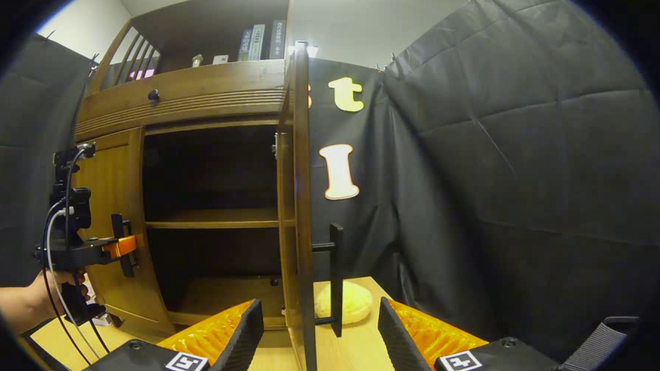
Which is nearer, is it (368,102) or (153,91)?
(153,91)

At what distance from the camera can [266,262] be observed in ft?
2.689

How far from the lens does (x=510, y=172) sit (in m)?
0.510

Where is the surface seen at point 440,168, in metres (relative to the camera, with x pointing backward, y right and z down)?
(-0.844, 0.425, -0.080)

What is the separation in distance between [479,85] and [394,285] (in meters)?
1.082

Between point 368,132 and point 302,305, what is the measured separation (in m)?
1.269

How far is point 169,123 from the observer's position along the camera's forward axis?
38.9cm

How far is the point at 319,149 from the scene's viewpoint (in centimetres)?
126.3

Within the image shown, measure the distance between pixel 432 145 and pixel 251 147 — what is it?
27.08 inches

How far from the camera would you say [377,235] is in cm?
128.4

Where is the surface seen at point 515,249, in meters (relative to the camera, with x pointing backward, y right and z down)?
(-0.490, 0.520, 0.185)

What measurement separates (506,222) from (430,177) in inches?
17.72

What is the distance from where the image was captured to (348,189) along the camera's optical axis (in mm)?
1271

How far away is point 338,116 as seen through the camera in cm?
131.2

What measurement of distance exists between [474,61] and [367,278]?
1078mm

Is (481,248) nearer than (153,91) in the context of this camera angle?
No

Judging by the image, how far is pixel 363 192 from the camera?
1284mm

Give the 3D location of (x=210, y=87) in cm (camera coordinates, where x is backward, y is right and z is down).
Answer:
(-40.7, -23.9, -23.3)

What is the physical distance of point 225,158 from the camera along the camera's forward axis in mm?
752

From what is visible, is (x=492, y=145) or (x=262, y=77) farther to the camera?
(x=492, y=145)

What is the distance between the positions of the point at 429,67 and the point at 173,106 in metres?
0.969

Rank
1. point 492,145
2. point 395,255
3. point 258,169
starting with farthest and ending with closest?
point 395,255
point 258,169
point 492,145

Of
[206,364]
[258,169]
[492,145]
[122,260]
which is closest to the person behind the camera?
[206,364]
